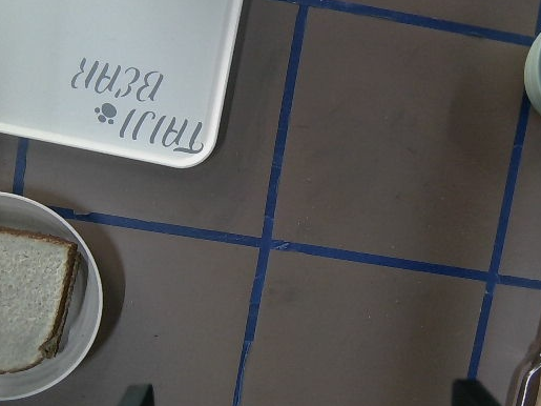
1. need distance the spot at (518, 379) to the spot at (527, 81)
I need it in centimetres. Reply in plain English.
The direct distance between the spot at (518, 379) and the spot at (527, 81) works out to 31 cm.
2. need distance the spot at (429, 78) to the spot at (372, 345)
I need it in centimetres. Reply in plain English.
The direct distance between the spot at (429, 78) and the spot at (372, 345) works out to 28 cm.
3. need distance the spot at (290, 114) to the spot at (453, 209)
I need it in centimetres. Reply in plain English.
The direct distance between the spot at (290, 114) and the spot at (453, 209) works out to 19 cm.
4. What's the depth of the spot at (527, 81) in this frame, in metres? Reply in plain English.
The spot at (527, 81) appears at a camera distance of 0.46 m.
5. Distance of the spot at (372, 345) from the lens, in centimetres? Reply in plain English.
The camera sees the spot at (372, 345) at a depth of 50 cm.
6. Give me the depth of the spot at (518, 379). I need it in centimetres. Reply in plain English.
The spot at (518, 379) appears at a camera distance of 51 cm.
